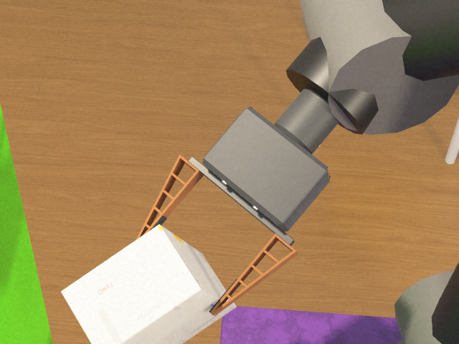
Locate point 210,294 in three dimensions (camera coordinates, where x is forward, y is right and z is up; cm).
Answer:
(68.5, -1.5, -9.5)

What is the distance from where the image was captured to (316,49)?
0.728 metres

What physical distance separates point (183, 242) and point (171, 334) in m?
0.077

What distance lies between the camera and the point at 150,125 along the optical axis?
2.552 meters

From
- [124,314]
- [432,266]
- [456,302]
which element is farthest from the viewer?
[432,266]

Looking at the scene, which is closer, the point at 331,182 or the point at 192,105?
the point at 331,182

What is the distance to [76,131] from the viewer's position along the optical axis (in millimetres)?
2527

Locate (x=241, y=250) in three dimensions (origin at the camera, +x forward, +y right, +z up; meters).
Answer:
(2.270, 0.030, -0.201)

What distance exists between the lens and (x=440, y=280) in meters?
0.894

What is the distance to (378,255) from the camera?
2275mm

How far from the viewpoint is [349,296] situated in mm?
2189

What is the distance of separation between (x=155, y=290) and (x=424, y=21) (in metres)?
0.284

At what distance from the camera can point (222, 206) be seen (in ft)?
7.753

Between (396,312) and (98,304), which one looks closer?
(98,304)

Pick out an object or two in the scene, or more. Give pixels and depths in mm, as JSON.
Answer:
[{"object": "box", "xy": [148, 293], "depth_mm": 653}]

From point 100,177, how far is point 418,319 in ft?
5.337

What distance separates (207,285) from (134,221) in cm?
163.6

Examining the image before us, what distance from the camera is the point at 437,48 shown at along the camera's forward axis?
0.665 meters
